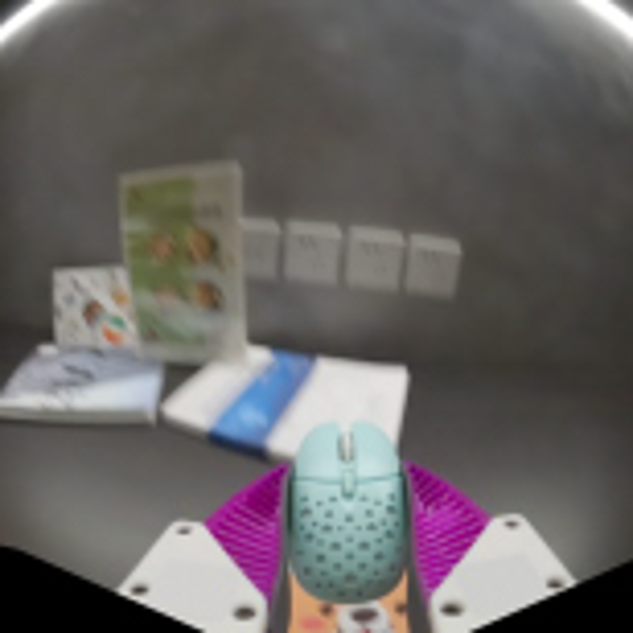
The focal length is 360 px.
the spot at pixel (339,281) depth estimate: 60.8 centimetres
